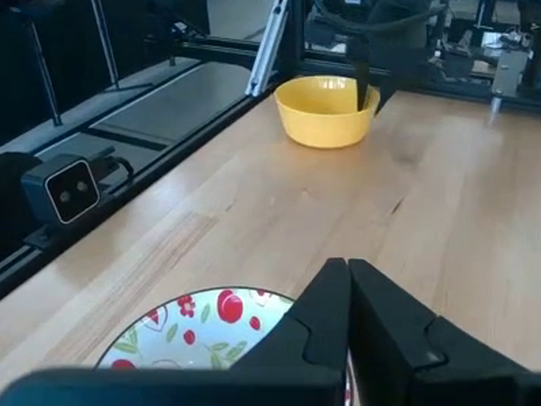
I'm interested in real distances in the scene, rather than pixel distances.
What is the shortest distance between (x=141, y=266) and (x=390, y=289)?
31.2cm

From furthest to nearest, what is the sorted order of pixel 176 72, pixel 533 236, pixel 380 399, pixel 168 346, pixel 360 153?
pixel 176 72
pixel 360 153
pixel 533 236
pixel 168 346
pixel 380 399

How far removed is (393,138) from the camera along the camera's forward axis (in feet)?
1.791

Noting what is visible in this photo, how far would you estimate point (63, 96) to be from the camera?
2648 mm

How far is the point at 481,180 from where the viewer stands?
0.454 metres

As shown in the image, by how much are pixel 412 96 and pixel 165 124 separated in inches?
78.67

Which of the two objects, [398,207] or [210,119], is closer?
[398,207]

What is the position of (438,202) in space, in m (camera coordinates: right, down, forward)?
(0.165, -0.001, 0.425)

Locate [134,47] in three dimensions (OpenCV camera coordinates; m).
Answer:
(-0.899, -1.037, 3.022)

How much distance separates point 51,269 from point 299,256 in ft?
0.657

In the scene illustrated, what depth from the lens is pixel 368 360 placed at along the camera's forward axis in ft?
0.261

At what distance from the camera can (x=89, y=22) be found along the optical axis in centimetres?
269.5

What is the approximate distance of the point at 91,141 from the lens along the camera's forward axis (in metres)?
2.352

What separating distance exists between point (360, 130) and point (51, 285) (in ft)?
1.168

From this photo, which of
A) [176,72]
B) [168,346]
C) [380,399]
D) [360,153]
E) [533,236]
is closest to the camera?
[380,399]

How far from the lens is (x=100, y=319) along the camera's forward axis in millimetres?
319

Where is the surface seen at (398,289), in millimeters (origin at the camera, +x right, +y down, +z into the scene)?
(25, 17, 84)

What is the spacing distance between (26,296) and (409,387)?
35.1 cm

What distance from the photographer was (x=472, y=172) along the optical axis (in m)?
0.468

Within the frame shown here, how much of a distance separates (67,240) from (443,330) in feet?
1.275

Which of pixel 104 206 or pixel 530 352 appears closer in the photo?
pixel 530 352

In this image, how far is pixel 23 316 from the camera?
0.324 meters

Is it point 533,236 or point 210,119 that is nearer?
point 533,236
